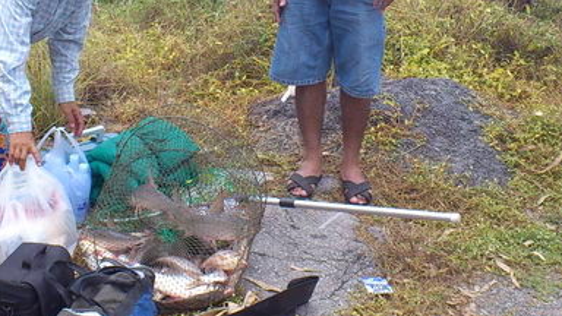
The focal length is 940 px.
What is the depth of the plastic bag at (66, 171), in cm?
356.2
